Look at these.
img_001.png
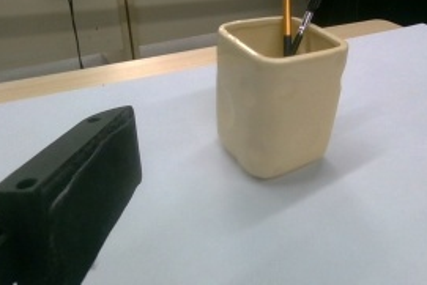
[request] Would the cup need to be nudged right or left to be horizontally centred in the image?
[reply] left
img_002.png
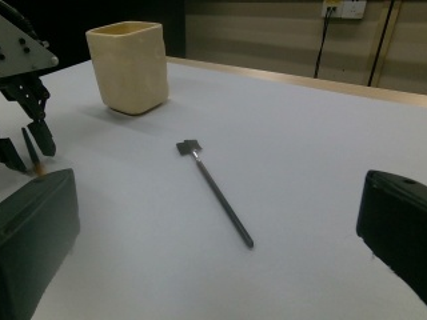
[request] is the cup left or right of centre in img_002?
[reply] left
